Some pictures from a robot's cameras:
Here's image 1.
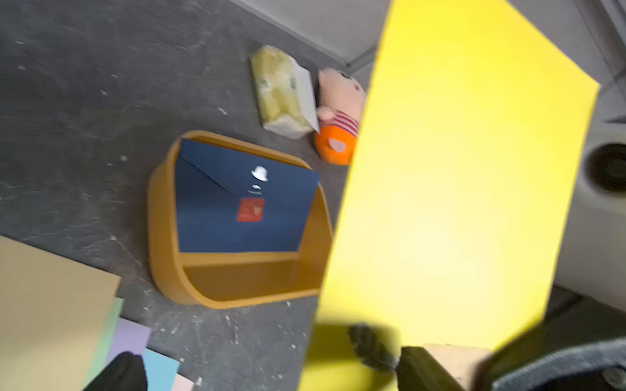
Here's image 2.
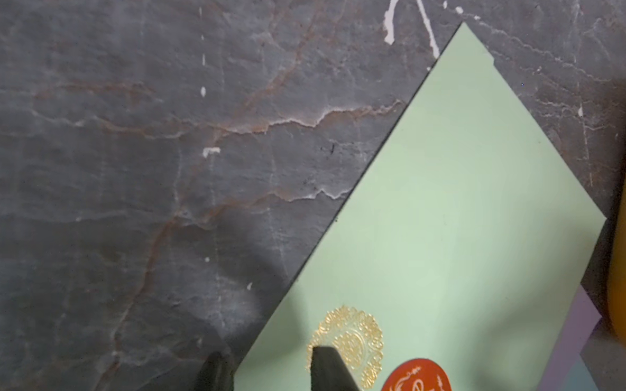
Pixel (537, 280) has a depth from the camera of one hundred seventy millimetres.
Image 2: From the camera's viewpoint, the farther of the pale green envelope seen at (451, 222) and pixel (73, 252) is the pale green envelope seen at (451, 222).
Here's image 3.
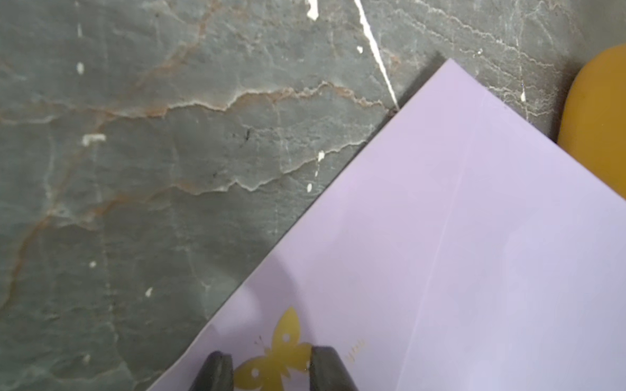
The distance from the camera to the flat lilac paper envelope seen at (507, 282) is one hundred forty-eight millimetres.
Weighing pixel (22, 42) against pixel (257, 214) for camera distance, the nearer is pixel (22, 42).
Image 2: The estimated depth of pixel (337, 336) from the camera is one hundred fourteen millimetres.
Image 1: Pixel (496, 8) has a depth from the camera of one hundred thirteen millimetres.
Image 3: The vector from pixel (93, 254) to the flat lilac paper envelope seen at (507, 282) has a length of one hundred forty-four millimetres.
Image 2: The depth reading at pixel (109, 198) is seventy-eight millimetres.
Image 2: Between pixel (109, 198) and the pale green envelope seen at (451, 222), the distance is one hundred fourteen millimetres.
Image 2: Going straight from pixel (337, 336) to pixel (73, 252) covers seventy-eight millimetres.
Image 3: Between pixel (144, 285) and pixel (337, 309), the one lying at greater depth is pixel (337, 309).
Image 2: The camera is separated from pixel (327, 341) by one hundred thirteen millimetres.
